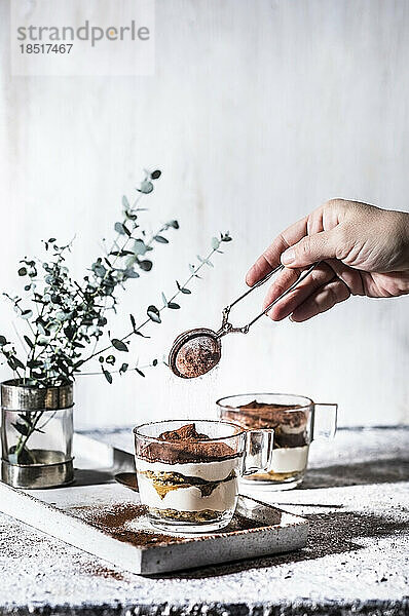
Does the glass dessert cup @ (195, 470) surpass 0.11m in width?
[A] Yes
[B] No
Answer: B
